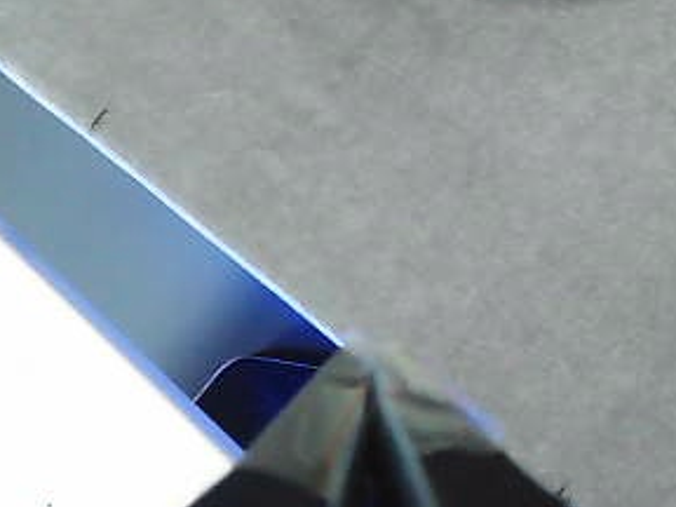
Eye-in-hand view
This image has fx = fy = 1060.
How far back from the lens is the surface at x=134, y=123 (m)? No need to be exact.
around 0.41 meters
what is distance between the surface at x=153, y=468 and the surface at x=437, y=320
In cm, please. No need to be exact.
around 11 centimeters
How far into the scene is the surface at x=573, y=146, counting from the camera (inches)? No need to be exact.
around 14 inches
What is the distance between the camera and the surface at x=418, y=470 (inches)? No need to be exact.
around 4 inches
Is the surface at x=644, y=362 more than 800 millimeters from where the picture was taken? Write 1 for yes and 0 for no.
0
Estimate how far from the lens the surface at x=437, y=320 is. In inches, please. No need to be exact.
around 14 inches
